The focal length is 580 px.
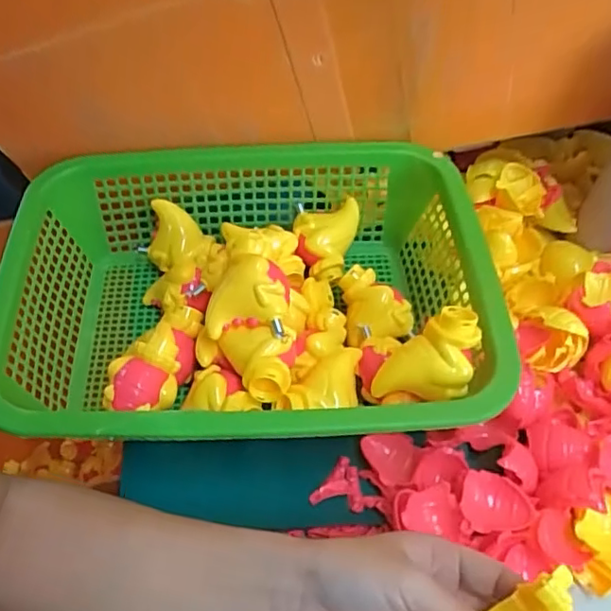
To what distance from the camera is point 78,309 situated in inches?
18.82

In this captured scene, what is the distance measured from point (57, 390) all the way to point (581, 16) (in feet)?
1.534

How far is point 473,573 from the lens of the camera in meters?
0.314

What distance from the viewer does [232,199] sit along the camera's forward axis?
51.7cm

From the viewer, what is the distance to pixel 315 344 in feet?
1.402

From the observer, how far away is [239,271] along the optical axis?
15.25 inches

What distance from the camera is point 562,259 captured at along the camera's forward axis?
0.520 metres

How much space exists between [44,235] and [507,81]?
39.6 cm

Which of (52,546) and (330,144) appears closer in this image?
(52,546)

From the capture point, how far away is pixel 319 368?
0.417 meters

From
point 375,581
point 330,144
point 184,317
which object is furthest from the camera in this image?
point 330,144

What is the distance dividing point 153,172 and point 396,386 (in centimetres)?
27.0

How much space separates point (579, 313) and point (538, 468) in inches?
5.03

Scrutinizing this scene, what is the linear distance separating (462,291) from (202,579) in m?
0.269

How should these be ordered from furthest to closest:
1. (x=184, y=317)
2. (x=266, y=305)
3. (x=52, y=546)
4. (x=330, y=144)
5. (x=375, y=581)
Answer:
1. (x=330, y=144)
2. (x=184, y=317)
3. (x=266, y=305)
4. (x=52, y=546)
5. (x=375, y=581)

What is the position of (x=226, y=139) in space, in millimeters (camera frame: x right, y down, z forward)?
(-69, -140, 505)

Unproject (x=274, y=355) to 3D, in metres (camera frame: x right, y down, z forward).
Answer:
(-0.022, 0.034, 0.388)

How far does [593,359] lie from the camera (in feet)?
1.507

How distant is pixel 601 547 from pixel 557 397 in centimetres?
10.5

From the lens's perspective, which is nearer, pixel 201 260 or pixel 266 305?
pixel 266 305

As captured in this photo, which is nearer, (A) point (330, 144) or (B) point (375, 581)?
(B) point (375, 581)

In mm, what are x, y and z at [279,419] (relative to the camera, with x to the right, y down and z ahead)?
(-16, 69, 341)

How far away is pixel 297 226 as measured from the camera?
50.6cm
